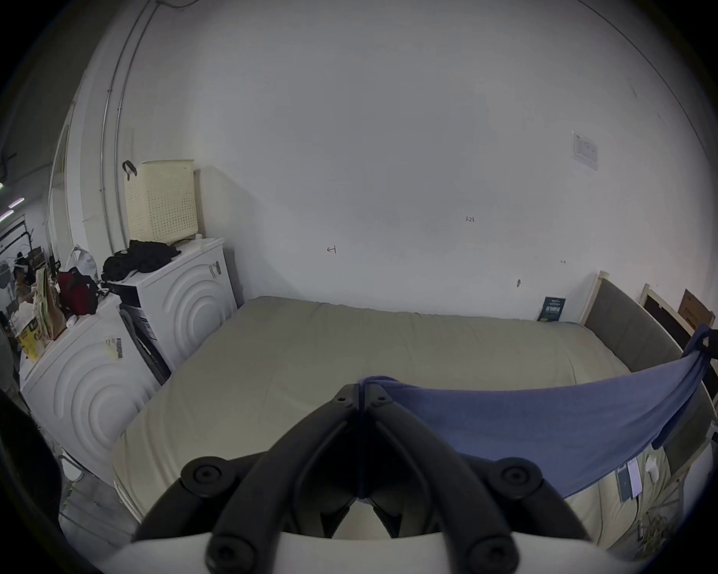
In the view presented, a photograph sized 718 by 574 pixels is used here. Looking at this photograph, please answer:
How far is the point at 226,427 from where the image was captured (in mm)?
472

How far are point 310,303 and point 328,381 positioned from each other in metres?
0.526

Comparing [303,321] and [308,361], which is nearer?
[308,361]

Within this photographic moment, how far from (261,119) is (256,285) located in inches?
38.51

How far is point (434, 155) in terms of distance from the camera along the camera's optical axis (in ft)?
2.661

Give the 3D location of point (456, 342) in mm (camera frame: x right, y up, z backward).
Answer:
(407, -233, -840)

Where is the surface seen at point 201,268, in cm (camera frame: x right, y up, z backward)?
(-78.1, 9.3, -90.3)

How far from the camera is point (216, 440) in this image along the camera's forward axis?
1.398 feet

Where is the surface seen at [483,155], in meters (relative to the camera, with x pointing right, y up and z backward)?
(0.551, 0.592, -0.757)

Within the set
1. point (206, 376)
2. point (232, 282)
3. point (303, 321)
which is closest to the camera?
point (206, 376)

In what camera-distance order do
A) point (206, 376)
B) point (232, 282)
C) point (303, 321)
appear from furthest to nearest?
point (232, 282) → point (303, 321) → point (206, 376)

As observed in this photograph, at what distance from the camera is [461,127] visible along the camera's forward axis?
0.725 metres

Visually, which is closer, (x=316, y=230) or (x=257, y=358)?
(x=257, y=358)

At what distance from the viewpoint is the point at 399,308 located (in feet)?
3.794

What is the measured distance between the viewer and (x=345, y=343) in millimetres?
847

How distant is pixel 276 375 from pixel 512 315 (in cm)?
122.9

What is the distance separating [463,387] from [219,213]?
1517 millimetres

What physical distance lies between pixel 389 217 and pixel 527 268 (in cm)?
77.7

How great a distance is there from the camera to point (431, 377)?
26.71 inches

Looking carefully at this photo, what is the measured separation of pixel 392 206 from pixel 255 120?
0.873 m

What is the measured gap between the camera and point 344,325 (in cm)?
95.6

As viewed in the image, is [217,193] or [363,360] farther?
[217,193]

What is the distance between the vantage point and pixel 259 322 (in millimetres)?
953
